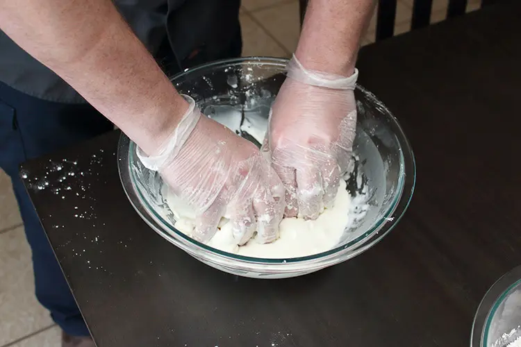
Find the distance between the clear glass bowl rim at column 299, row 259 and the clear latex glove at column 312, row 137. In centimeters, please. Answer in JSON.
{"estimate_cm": 15.6}
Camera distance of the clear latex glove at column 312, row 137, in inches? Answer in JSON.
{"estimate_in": 31.1}
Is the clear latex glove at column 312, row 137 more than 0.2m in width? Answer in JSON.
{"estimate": false}
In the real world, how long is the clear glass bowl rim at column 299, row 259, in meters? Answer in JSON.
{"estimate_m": 0.272}
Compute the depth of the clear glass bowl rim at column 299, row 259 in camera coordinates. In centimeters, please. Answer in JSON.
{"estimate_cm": 67.9}
